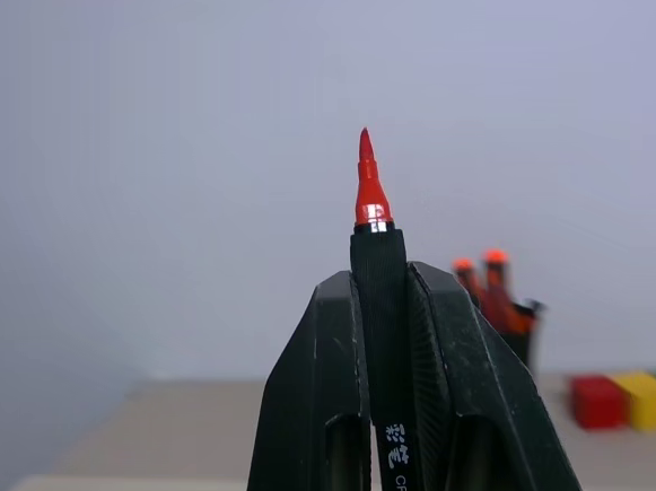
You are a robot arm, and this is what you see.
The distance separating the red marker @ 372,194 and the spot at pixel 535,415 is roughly 60 mm.
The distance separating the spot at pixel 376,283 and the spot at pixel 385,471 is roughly 36 mm.
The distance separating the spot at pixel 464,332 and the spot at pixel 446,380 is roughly 10 mm.
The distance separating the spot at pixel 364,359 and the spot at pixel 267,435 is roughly 18 mm.
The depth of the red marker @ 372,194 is 105 mm.
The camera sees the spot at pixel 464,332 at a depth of 69 mm.
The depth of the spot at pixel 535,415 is 59 mm.
